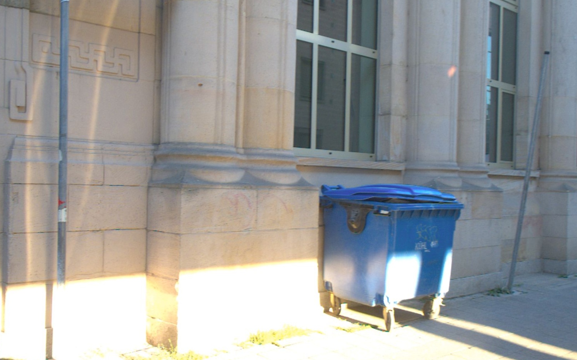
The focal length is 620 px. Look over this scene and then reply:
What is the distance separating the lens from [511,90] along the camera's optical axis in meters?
10.4

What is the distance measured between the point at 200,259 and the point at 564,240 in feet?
23.7

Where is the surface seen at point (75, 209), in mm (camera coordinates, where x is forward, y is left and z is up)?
(4752, 1635, -220)

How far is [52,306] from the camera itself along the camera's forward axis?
4.64 meters

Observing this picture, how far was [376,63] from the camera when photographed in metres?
7.98

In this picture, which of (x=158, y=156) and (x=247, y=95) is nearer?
(x=158, y=156)

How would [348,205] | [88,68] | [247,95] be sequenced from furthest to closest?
[348,205] > [247,95] > [88,68]

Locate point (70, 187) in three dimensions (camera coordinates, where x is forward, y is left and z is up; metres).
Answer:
(4.78, 1.69, -0.05)

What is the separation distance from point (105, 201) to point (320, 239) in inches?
96.5

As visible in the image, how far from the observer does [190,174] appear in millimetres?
5053

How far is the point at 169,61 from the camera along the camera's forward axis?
208 inches

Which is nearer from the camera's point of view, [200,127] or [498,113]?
[200,127]

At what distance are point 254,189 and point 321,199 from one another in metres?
0.82

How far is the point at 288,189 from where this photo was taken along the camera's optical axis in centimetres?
571

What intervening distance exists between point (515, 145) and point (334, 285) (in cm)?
538

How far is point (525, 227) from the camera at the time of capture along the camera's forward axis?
834 centimetres

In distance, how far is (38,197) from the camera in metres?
4.60

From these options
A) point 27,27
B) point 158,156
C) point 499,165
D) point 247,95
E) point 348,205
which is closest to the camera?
point 27,27

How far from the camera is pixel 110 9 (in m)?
5.13

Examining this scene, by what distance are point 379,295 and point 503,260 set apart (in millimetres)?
3999

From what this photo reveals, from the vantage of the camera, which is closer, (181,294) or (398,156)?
(181,294)

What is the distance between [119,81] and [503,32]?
23.2 feet

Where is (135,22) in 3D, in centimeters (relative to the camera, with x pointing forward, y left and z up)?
(531, 131, 128)
